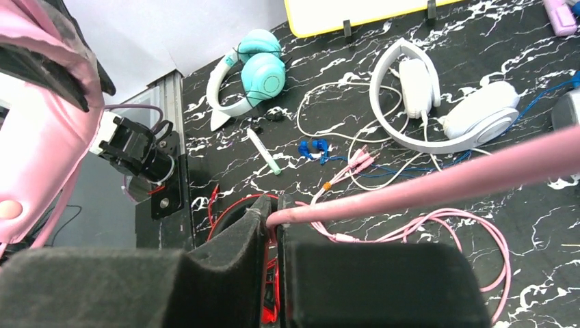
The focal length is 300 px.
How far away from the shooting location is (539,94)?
0.409 m

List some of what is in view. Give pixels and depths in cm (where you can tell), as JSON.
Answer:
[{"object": "pink cord", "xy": [424, 188]}, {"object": "white pen", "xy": [263, 152], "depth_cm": 53.3}]

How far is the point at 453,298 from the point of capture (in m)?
0.031

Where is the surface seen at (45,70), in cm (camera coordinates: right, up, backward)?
(-12.5, 5.0, -15.0)

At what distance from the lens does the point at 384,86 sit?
507 millimetres

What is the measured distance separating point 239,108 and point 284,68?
0.378 feet

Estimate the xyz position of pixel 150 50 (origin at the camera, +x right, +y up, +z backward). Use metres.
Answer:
(-0.340, 0.281, -0.712)

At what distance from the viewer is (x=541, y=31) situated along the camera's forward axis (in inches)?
17.79

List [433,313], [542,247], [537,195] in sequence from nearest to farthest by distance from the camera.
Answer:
[433,313], [542,247], [537,195]

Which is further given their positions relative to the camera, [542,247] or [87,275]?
[542,247]

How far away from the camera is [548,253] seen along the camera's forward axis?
32.7cm

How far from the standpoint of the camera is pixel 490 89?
35.4 centimetres

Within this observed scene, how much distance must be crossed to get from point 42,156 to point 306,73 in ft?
1.604

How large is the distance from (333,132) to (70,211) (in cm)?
62.7

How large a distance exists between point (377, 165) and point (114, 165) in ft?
1.438

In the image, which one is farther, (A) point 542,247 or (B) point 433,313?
(A) point 542,247

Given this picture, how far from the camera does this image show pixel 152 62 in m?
0.737

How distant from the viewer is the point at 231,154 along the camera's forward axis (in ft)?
1.873
